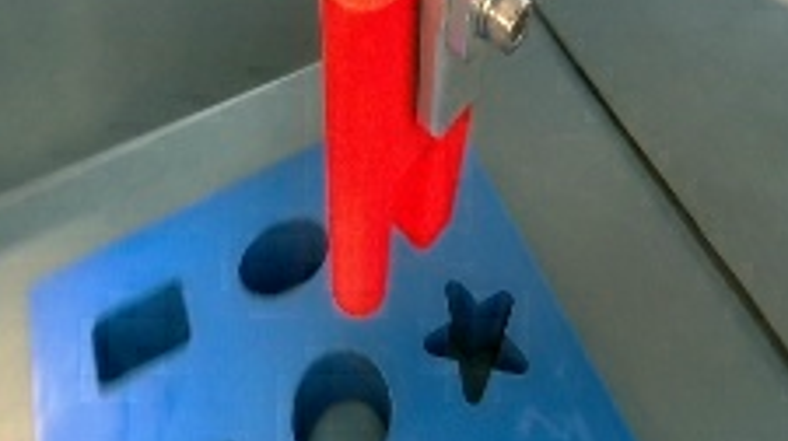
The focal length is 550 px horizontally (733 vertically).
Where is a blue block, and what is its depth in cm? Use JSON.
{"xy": [180, 404], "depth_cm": 23.8}
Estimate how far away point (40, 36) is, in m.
0.32
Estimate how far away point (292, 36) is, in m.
0.39
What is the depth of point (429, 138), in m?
0.15
